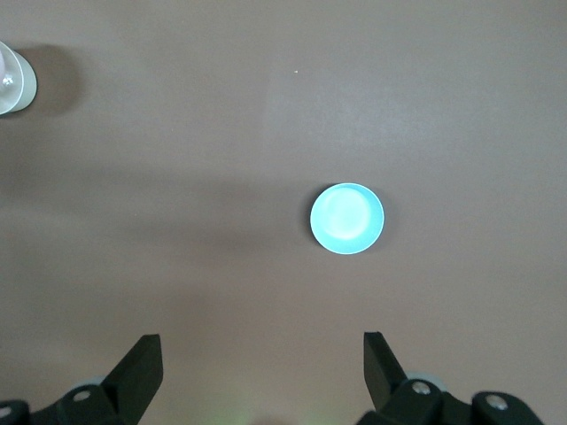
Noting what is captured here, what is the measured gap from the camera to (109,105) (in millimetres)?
587

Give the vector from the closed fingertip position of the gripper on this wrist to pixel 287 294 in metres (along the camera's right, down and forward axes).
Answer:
(0.014, 0.089, 0.471)

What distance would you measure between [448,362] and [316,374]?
0.823 ft

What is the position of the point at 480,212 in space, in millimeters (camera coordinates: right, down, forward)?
(335, -3, 586)

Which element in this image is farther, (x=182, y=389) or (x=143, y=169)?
(x=182, y=389)

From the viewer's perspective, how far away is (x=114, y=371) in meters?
0.118

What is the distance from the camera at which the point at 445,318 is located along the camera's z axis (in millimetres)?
626

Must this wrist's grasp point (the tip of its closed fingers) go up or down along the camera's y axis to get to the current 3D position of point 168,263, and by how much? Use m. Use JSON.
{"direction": "down", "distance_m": 0.032}

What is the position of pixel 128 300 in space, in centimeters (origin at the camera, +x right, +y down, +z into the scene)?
(-30.1, 16.7, 65.5)

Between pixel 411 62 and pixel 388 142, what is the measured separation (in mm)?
129

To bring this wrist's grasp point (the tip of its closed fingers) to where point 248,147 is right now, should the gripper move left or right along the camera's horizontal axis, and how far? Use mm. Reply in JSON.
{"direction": "left", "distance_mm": 53}

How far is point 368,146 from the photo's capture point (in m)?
0.576

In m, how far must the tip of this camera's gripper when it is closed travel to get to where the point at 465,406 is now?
0.090

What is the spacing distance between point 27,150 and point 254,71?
435mm

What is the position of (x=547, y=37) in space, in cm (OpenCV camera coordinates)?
(40.6, -27.4, 52.8)

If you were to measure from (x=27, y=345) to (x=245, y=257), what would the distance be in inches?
19.31

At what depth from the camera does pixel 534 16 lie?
52.3cm

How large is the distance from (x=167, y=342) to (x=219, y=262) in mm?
199

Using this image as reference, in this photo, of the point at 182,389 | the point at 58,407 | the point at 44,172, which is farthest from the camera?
the point at 182,389

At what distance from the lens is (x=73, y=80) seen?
1.907 feet

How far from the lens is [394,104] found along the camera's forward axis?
0.560 metres

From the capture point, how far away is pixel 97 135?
0.598m

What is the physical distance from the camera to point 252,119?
0.578 m

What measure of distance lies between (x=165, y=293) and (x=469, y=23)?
2.278 ft

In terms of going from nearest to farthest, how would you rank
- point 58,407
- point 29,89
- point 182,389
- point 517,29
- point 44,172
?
point 58,407, point 517,29, point 29,89, point 44,172, point 182,389

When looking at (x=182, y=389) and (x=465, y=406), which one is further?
(x=182, y=389)
